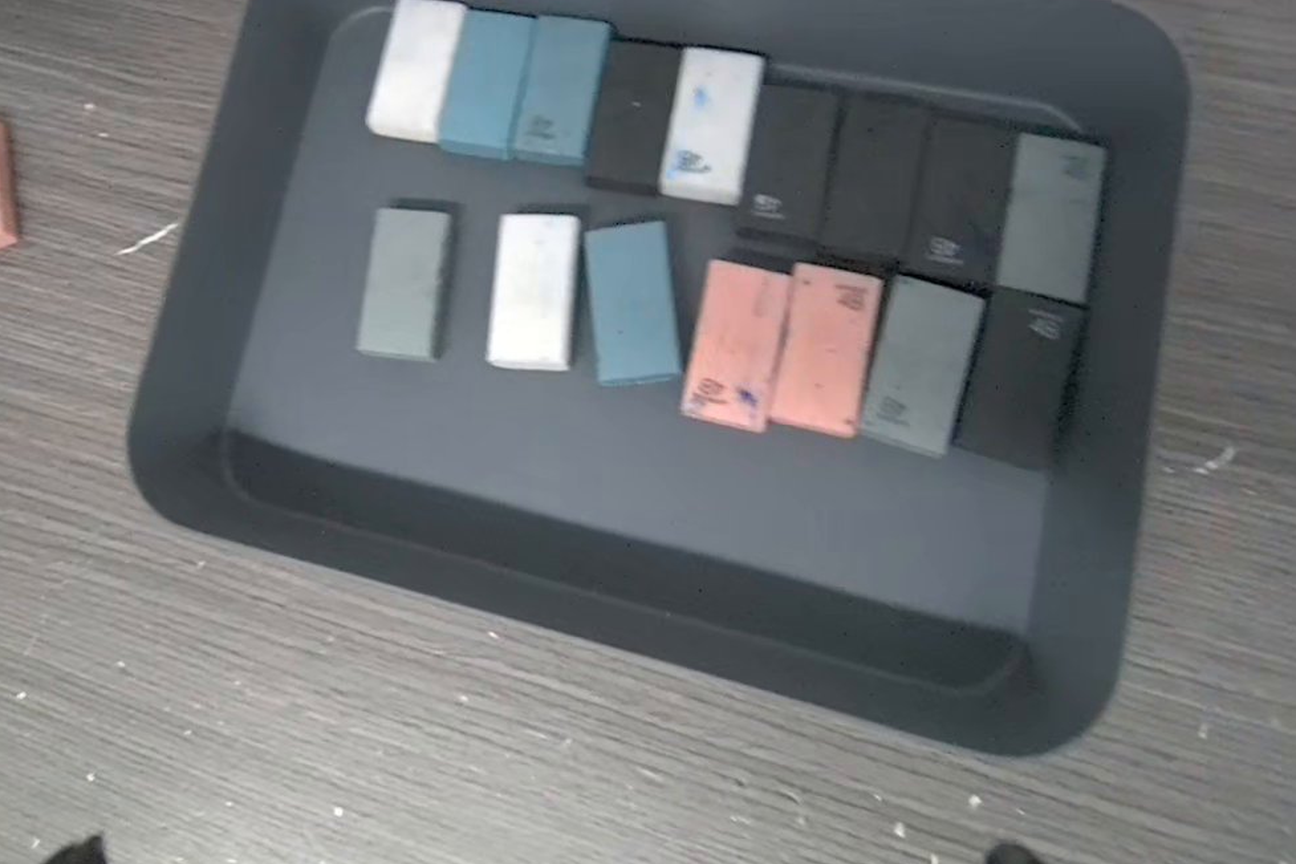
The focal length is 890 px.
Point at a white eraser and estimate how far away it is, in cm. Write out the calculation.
Position in the image: (536, 242)
Edges: (528, 369), (539, 214)
Size in pixels = √((539 - 528)² + (369 - 214)²) = 155 px
Physical size ≈ 4.6 cm
Depth = focal length · physical size / size in pixels = 890 · 4.6 / 155 = 26.4 cm
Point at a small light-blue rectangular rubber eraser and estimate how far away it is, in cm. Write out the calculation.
Position in the image: (624, 252)
Edges: (622, 226), (641, 382)
Size in pixels = √((641 - 622)² + (382 - 226)²) = 157 px
Physical size ≈ 4.6 cm
Depth = focal length · physical size / size in pixels = 890 · 4.6 / 157 = 26.1 cm
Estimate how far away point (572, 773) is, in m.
0.264
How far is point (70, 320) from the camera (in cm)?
32.2
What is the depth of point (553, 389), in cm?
28.4
